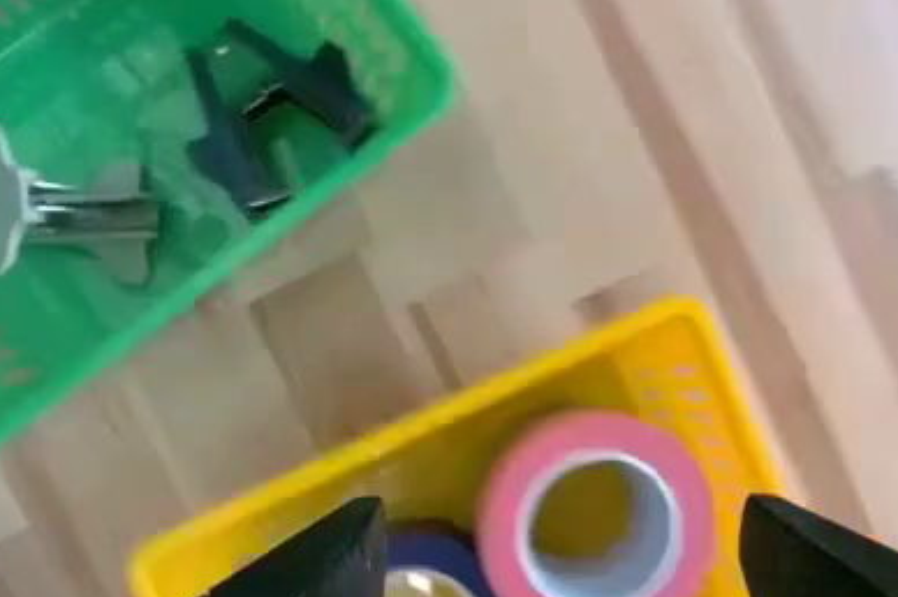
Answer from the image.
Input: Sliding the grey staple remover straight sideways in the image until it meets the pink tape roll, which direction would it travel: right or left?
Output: Right.
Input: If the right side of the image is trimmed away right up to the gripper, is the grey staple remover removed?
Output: No.
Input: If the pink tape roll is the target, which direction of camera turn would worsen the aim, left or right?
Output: Left.
